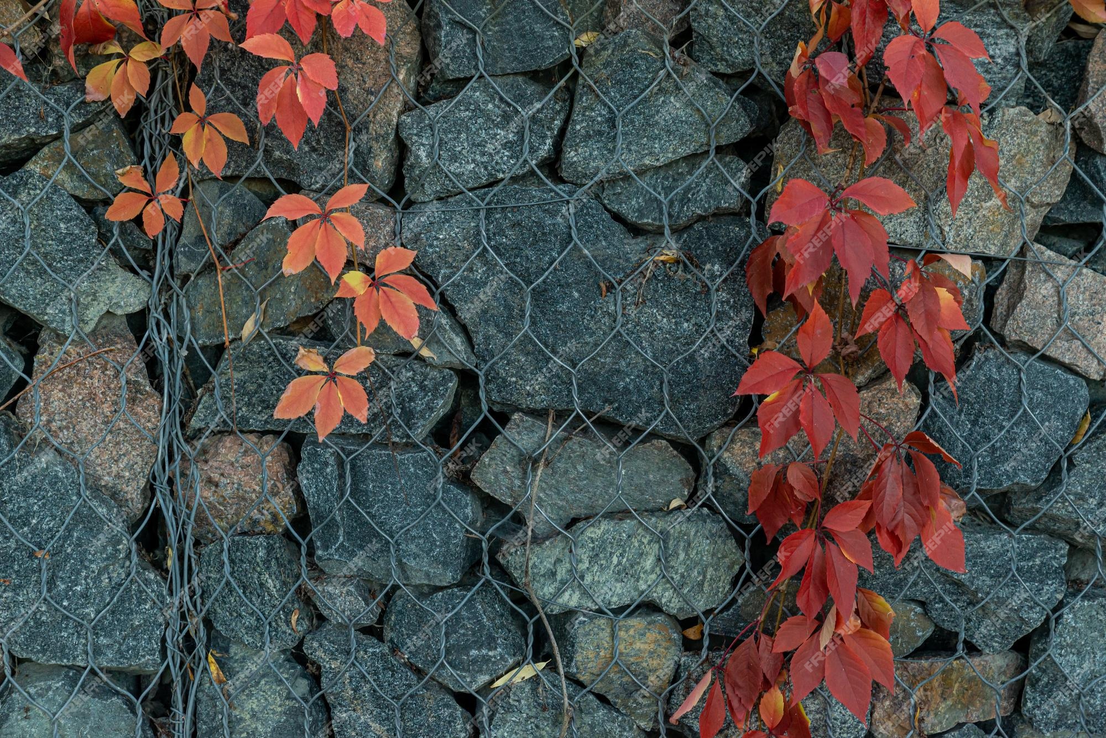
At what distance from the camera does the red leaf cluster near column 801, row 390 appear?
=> 30.7 inches.
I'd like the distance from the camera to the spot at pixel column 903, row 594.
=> 34.3 inches.
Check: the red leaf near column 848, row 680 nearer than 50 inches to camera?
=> Yes.
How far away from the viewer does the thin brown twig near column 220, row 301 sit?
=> 35.7 inches.
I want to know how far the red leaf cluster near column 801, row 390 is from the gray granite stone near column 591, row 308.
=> 7.6 inches.
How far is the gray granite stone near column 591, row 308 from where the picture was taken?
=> 34.2 inches.
